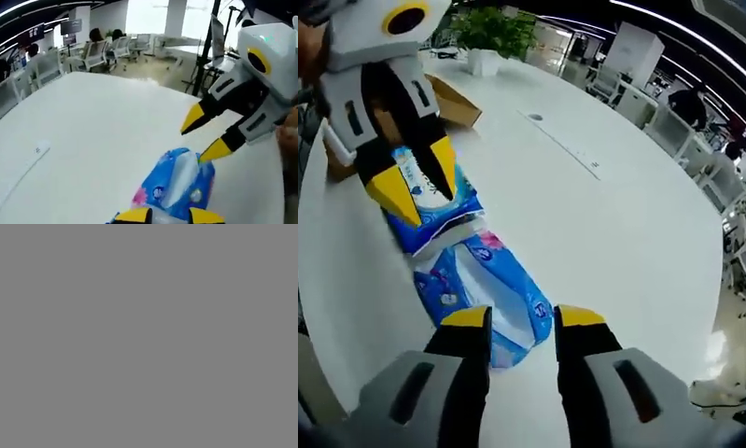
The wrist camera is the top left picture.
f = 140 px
[request] Checking: how far is the pack at <176, 183> from my camera right now in cm?
[reply] 17.3 centimeters
[request] Checking: how far is point <241, 133> from my camera right now in cm?
[reply] 12.9 centimeters
[request] Checking: how far is point <87, 213> from my camera right now in cm?
[reply] 17.6 centimeters
[request] Checking: how far is point <243, 36> from my camera right now in cm?
[reply] 8.8 centimeters
[request] Checking: how far is point <159, 39> from my camera right now in cm?
[reply] 396.2 centimeters
[request] Checking: how far is point <127, 110> from my camera right now in cm?
[reply] 42.7 centimeters
